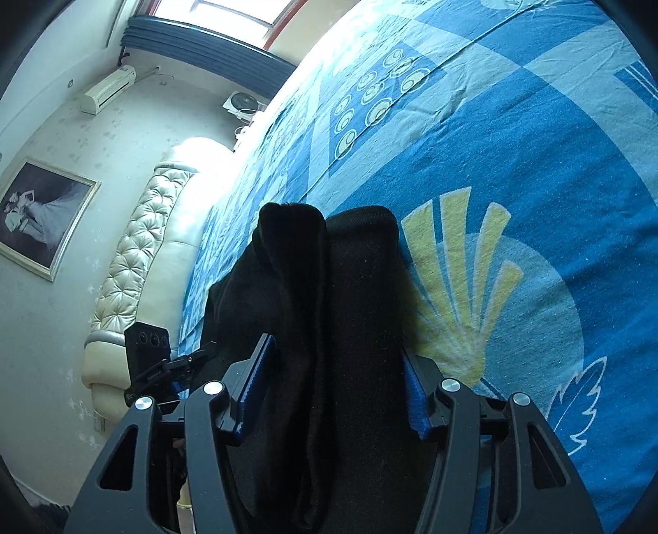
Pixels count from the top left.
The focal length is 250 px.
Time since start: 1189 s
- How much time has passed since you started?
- 1189 s
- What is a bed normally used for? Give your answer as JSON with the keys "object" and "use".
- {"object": "bed", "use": "sleeping or resting"}
- Distance, the padded cream headboard at (136, 255) to the sheet at (514, 173)?
- 161.5 cm
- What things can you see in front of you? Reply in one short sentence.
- I can see folded dark fabric between gripper jaws, a bed with a patterned sheet, a padded headboard, a framed picture and a window.
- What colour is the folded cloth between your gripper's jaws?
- Black
